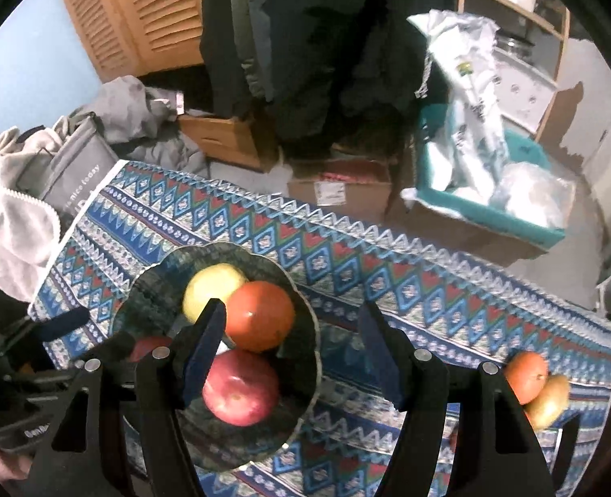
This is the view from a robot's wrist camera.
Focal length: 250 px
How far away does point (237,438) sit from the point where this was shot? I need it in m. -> 0.201 m, roughly.
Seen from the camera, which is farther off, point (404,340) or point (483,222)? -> I think point (483,222).
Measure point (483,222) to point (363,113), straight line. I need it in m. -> Looks like 0.321 m.
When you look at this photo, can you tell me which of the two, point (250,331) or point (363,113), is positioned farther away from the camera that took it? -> The more distant is point (363,113).
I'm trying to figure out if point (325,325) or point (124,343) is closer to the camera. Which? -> That would be point (124,343).
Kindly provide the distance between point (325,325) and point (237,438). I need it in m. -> Around 0.160 m.
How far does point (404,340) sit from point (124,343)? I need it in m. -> I'd say 0.163 m.
